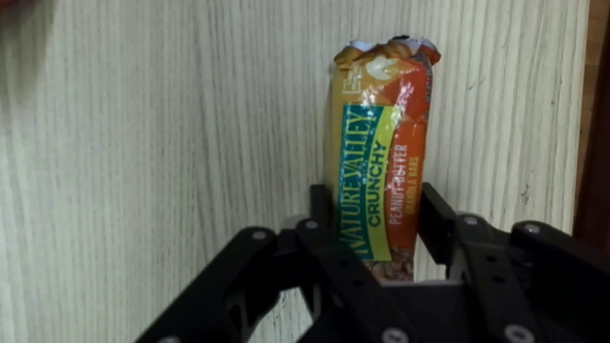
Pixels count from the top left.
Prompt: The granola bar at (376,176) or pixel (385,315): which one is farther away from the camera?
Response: granola bar at (376,176)

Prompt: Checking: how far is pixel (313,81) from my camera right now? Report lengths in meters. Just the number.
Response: 0.169

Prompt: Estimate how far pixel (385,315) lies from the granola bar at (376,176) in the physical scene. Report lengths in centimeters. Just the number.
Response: 8.0

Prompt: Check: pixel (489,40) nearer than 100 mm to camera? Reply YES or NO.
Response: NO.

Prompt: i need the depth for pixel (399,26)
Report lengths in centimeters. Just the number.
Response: 17.0

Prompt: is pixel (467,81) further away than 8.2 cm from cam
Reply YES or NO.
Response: YES.

